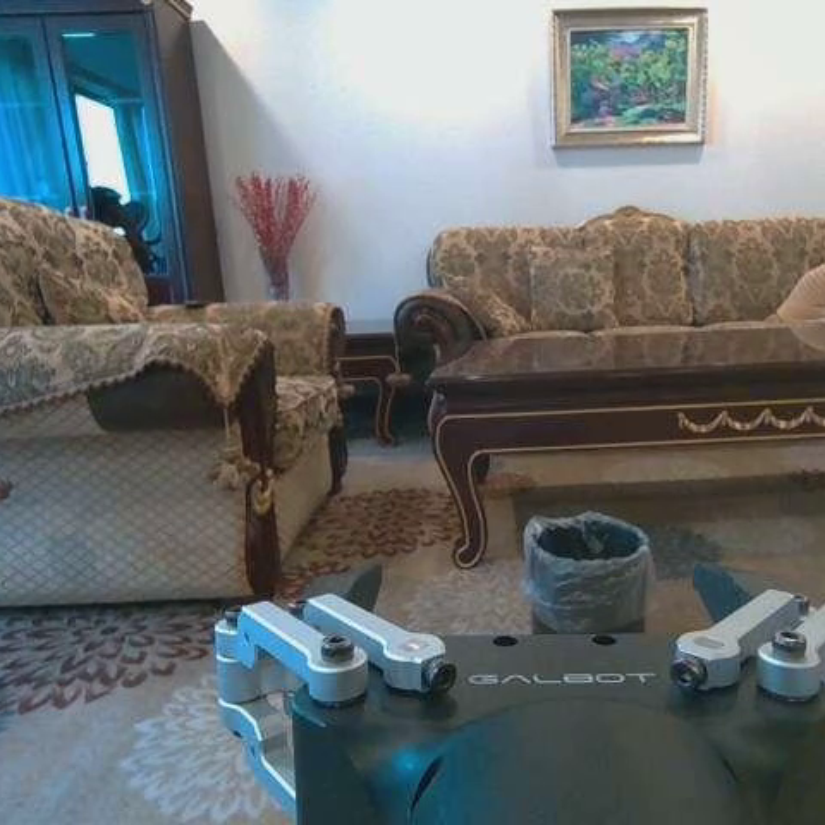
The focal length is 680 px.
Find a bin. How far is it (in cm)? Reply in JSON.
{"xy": [585, 573], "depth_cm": 116.5}
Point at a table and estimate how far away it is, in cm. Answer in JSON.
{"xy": [726, 370], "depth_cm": 165.4}
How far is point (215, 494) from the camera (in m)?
1.496
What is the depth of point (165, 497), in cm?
149.3
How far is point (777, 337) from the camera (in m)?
2.178
